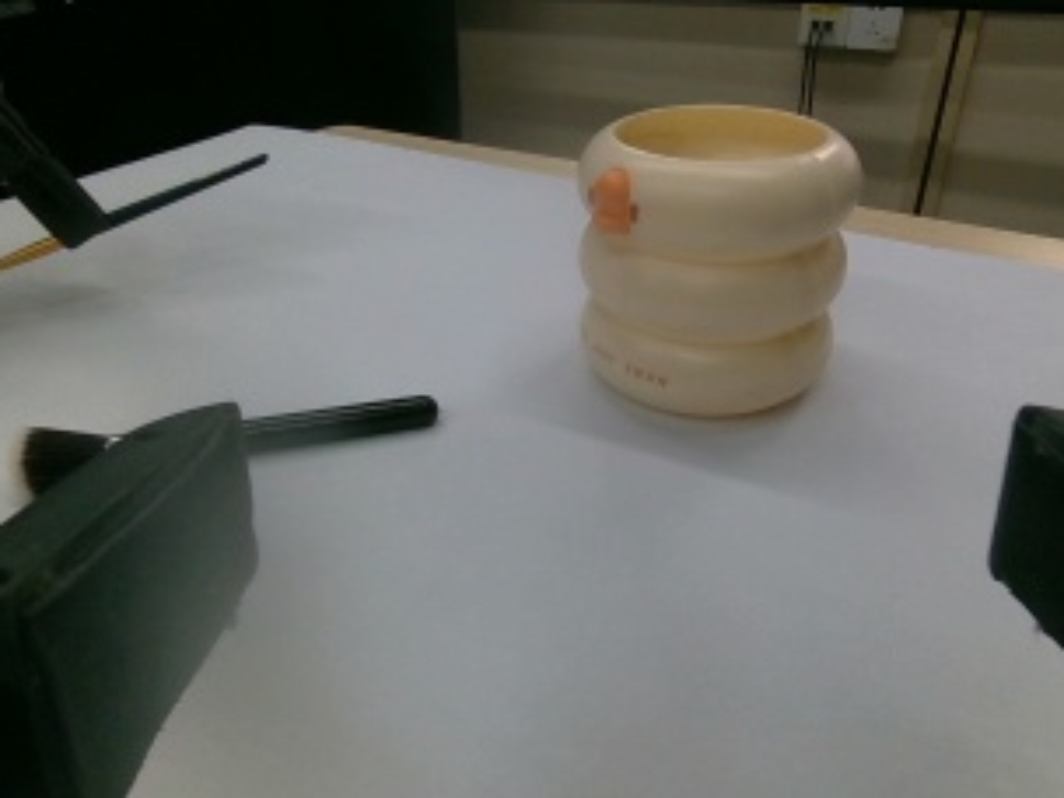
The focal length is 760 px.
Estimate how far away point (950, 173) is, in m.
1.40
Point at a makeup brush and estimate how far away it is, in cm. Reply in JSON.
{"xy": [54, 453], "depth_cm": 26.4}
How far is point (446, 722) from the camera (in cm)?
19.0
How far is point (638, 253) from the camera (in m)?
0.26
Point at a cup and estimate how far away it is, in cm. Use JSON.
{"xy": [719, 187], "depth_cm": 24.3}
